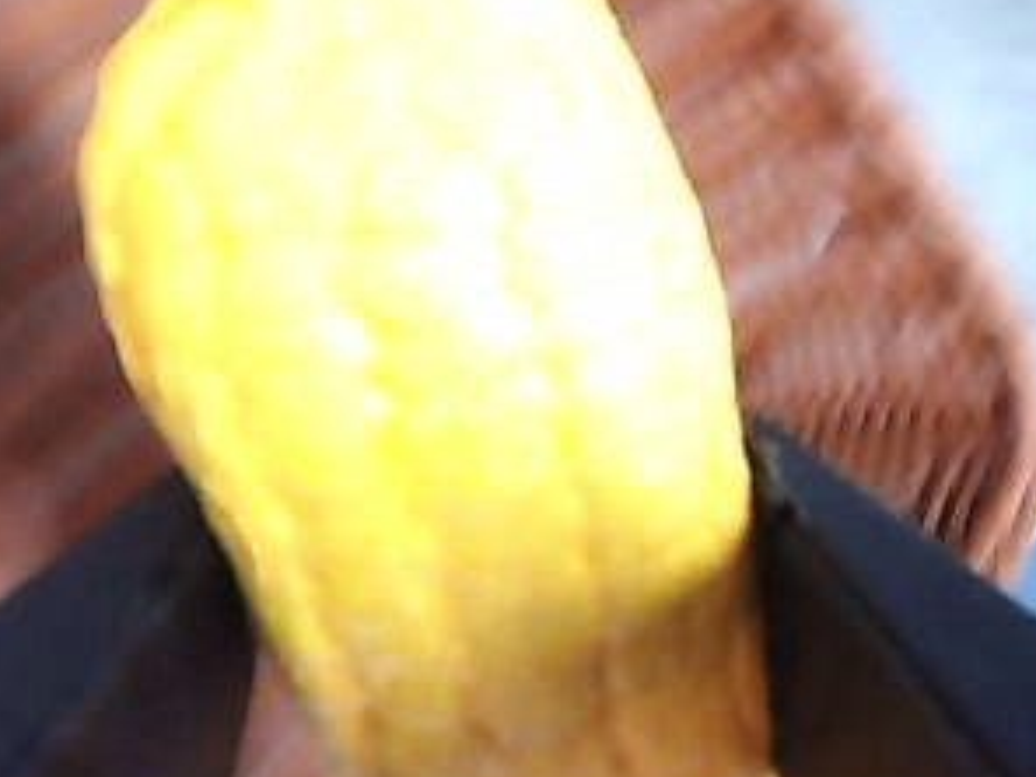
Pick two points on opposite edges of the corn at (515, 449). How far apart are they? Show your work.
Real span ≈ 4.3 cm
Opposite edges: (215, 524), (735, 395)
Apparent span = √((735 - 215)² + (524 - 395)²) = 536 px
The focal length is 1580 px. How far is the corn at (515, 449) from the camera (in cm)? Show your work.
Depth = focal length · real span / apparent span = 1580 · 4.3 / 536 = 12.7 cm
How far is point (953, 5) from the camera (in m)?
0.474
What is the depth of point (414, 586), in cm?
12.1
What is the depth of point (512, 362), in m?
0.115
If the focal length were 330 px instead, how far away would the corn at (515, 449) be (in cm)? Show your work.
Depth = focal length · real span / apparent span = 330 · 4.3 / 536 = 2.6 cm
